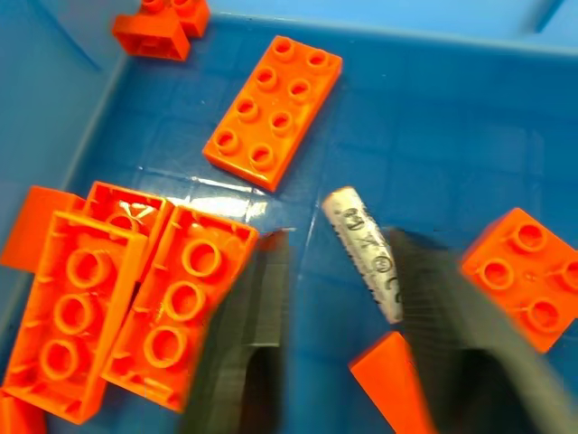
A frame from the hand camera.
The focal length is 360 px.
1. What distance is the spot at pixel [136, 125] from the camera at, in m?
about 0.156 m
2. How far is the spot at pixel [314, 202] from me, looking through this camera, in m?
about 0.137 m
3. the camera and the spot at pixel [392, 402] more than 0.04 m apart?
yes
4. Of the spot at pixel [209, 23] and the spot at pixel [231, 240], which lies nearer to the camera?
the spot at pixel [231, 240]
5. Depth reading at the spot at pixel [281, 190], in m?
about 0.140 m
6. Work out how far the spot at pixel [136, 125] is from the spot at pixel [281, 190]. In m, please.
about 0.072 m
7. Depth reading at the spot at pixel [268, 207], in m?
about 0.138 m
